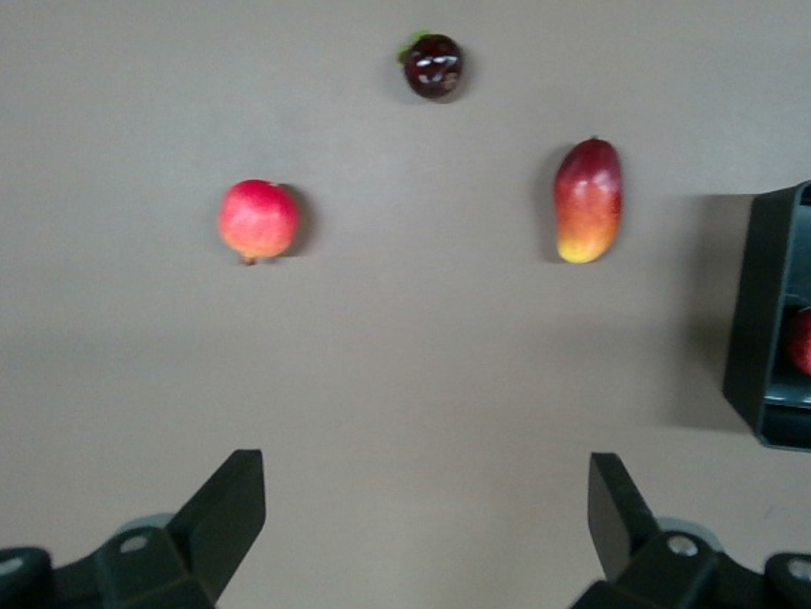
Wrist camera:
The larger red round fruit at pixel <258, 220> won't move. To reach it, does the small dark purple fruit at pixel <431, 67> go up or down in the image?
down
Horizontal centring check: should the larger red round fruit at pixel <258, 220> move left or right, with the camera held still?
right
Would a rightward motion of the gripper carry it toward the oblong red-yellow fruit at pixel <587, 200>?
Yes
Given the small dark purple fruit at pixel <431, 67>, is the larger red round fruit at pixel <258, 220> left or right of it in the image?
left
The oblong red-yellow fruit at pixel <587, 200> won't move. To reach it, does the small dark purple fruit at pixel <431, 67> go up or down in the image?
down
